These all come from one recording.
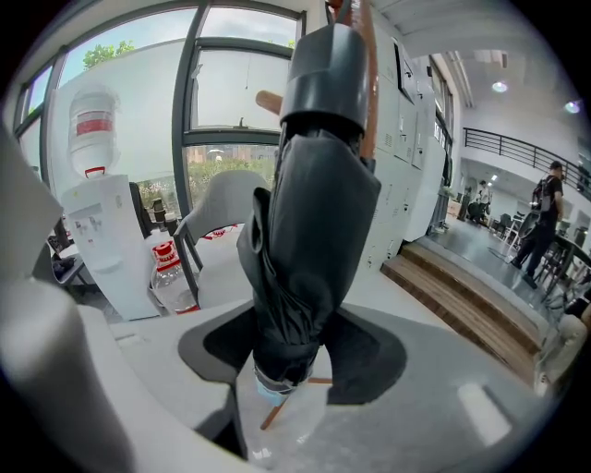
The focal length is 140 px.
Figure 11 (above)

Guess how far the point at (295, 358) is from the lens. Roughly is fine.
3 in, roughly.
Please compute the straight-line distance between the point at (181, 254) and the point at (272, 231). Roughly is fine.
Just about 17 in.
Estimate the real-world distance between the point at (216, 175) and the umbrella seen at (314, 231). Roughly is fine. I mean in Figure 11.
About 27 in.
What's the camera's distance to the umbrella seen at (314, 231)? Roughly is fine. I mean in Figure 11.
Somewhere near 2 in.
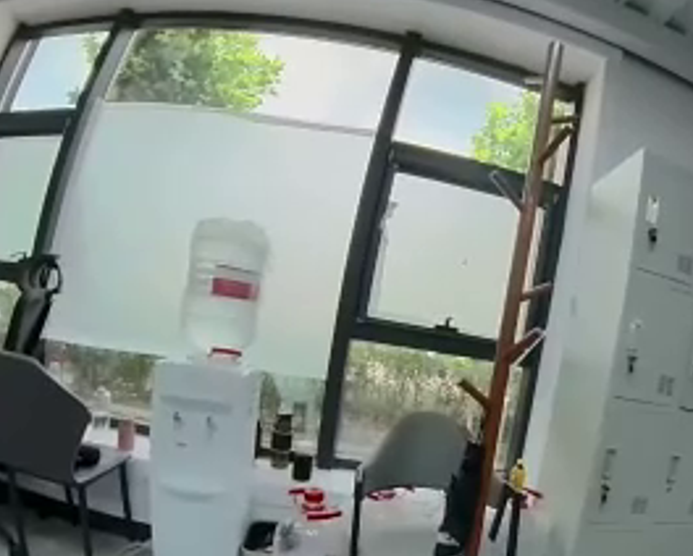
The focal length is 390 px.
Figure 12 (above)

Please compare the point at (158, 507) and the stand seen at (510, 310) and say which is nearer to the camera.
Closer: the stand seen at (510, 310)
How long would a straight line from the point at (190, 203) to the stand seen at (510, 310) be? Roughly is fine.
Approximately 69 in.
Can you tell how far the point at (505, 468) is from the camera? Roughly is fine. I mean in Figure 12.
Somewhere near 66 in.
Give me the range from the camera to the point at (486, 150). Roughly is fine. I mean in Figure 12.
Estimated at 76 in.
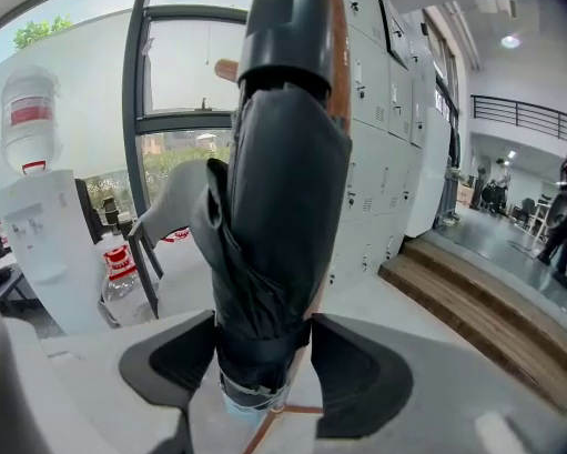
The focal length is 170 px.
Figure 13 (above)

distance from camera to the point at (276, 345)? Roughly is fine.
It's about 3 in away.
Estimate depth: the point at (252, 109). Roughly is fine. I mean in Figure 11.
Roughly 33 in.
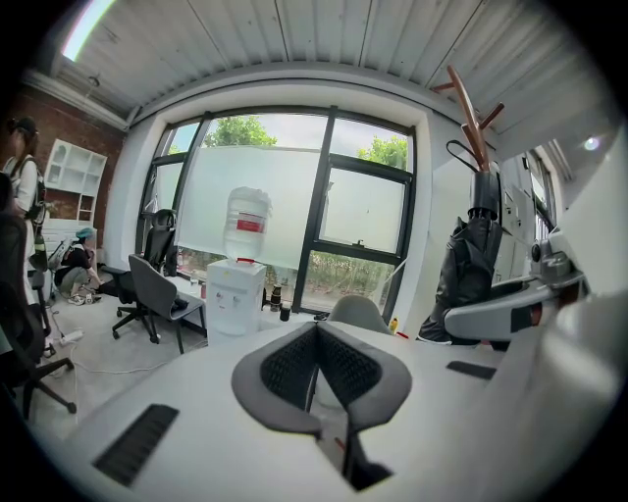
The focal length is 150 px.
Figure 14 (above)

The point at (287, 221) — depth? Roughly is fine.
Approximately 53 in.
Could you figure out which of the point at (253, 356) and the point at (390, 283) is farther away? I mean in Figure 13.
The point at (390, 283).
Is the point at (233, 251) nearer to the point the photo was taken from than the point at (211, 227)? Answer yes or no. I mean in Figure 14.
yes
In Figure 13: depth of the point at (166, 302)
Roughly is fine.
Estimated at 14 in.
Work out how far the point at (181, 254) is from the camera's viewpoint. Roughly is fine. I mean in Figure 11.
About 14 in.
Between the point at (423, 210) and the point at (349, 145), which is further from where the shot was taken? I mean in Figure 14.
The point at (349, 145) is the farther one.
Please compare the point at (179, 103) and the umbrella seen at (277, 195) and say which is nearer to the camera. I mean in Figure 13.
That would be the umbrella seen at (277, 195).
